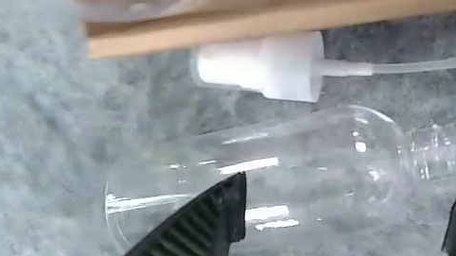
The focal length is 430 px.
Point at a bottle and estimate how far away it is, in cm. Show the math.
Position in the image: (324, 172)
Edges: (272, 123), (295, 241)
Span in pixels = sqrt((295 - 272)^2 + (241 - 123)^2) = 120 px
Actual span ≈ 5.0 cm
Distance = focal length * actual span / span in pixels = 430 * 5.0 / 120 = 17.9 cm
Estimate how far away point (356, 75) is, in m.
0.153
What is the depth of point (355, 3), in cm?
9.3
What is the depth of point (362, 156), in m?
0.159
